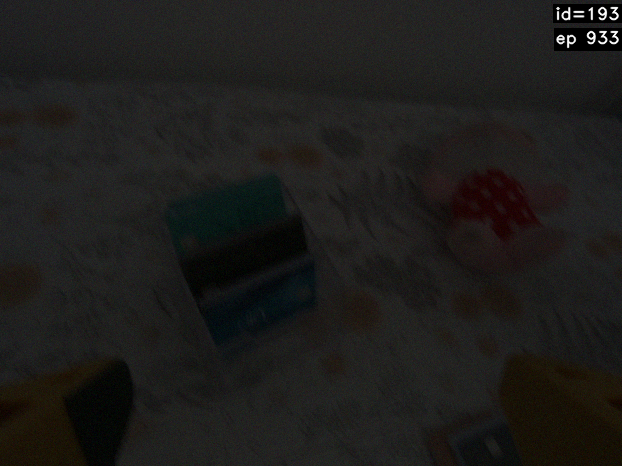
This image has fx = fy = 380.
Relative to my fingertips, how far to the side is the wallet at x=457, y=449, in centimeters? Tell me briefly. Looks like 10.0 centimetres right.
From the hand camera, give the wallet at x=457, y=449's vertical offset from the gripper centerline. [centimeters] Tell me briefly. About 17.2 centimetres down.
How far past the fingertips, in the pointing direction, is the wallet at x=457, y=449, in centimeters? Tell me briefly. About 10.2 centimetres.
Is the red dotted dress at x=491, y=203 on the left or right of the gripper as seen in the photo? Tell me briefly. Right.
